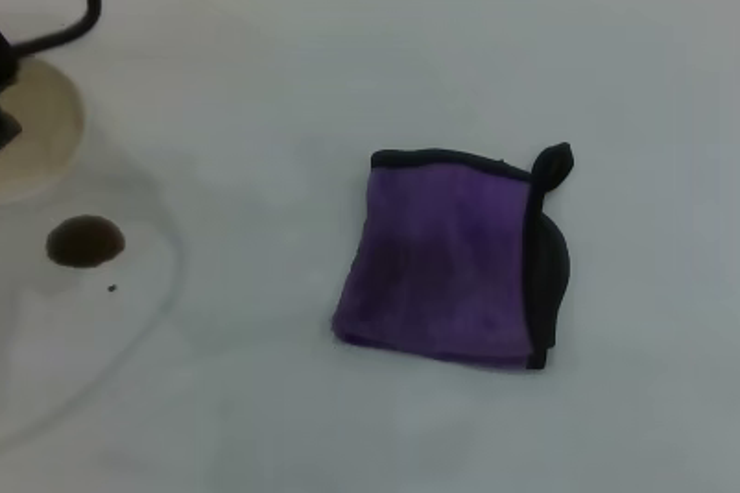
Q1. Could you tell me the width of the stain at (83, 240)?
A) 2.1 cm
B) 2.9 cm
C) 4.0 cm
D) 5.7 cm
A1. C)

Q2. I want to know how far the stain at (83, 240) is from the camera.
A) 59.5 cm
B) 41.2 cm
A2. A)

